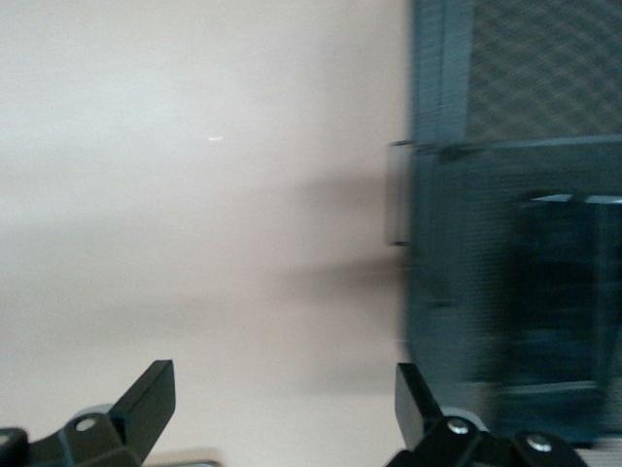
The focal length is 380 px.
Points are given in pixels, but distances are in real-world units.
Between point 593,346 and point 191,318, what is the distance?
0.32 metres

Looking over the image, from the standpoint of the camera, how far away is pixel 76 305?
366 millimetres

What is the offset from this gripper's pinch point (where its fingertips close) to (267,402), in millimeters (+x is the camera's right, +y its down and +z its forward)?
(-37, 115, 227)

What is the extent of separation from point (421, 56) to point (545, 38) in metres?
0.16

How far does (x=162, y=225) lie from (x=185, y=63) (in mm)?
141

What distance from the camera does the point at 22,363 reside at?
0.38 meters

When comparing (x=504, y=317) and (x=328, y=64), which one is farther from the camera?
(x=328, y=64)

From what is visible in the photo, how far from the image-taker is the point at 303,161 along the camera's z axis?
12.92 inches

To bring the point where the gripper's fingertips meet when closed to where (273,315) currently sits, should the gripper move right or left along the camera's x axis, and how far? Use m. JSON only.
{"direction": "left", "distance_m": 0.028}

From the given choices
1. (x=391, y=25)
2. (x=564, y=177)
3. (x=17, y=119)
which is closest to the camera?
(x=564, y=177)

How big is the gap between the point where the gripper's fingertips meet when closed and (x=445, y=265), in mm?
106

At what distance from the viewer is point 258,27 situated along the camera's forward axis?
0.30m

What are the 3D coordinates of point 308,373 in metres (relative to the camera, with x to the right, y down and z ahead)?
(-0.005, 0.140, 0.381)

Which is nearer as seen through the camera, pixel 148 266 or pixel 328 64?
pixel 328 64

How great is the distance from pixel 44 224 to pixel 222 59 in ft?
0.73

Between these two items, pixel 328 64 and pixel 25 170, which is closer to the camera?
pixel 328 64

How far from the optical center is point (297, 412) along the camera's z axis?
393 millimetres

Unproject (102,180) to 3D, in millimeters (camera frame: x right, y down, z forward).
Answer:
(-189, -49, 335)

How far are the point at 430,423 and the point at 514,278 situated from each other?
13.0cm

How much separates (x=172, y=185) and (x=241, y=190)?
6.2cm

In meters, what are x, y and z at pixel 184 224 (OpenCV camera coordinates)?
(-0.119, -0.010, 0.344)

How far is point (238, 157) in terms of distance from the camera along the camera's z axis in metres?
0.33

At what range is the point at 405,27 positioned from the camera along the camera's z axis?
29.9 centimetres

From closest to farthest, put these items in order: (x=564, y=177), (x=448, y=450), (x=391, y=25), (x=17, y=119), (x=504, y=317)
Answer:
1. (x=448, y=450)
2. (x=564, y=177)
3. (x=504, y=317)
4. (x=391, y=25)
5. (x=17, y=119)

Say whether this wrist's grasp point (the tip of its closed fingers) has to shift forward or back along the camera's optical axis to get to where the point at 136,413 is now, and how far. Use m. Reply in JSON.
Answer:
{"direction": "back", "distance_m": 0.047}

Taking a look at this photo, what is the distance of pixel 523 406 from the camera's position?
9.03 inches

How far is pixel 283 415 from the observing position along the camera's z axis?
15.53 inches
